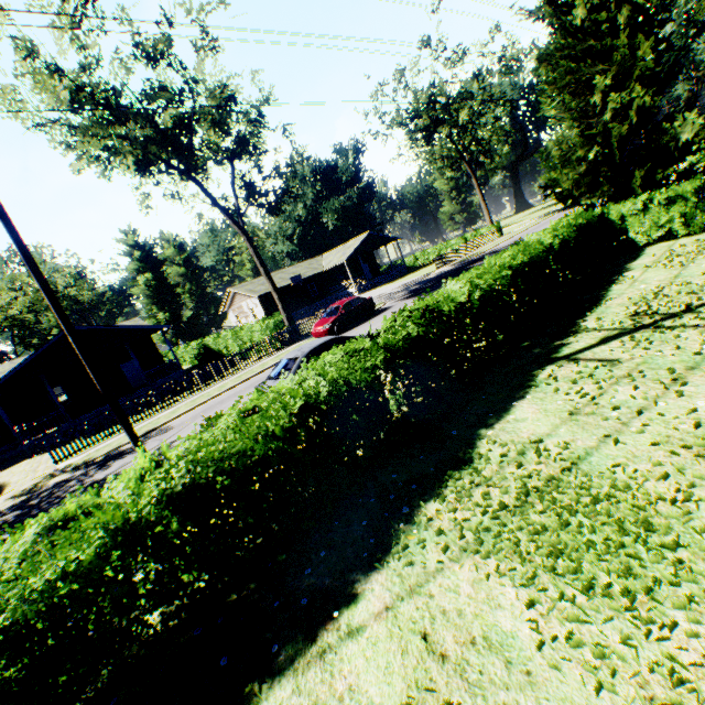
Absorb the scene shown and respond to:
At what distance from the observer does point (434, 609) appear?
346cm

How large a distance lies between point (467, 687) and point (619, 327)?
766 centimetres

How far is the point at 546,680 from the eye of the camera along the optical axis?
264 cm

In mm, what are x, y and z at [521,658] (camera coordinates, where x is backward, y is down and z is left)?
(-2826, 2451, -1356)

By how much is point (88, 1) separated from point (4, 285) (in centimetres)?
7570

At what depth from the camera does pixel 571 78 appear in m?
16.1

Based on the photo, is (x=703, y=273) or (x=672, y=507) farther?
(x=703, y=273)

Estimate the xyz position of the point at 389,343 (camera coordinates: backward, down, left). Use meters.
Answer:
(-6.32, -0.17, -0.66)

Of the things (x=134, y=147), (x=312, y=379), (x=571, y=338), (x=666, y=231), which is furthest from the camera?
(x=134, y=147)

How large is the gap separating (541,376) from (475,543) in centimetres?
420

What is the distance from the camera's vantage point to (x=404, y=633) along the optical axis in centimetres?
335

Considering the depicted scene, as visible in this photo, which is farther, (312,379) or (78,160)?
(78,160)

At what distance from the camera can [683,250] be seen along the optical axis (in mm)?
11055

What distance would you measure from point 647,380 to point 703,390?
2.38ft

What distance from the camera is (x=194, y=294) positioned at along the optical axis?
7331 cm

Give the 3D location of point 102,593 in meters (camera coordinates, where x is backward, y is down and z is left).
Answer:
(-3.49, 2.38, 2.47)

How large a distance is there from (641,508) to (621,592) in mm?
1015

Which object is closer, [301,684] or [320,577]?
[301,684]

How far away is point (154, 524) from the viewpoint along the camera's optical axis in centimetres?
382

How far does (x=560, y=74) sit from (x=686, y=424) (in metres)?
19.8

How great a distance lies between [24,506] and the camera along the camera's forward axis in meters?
12.4

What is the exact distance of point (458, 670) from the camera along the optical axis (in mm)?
2912

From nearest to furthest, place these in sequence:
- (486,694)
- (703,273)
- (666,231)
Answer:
1. (486,694)
2. (703,273)
3. (666,231)
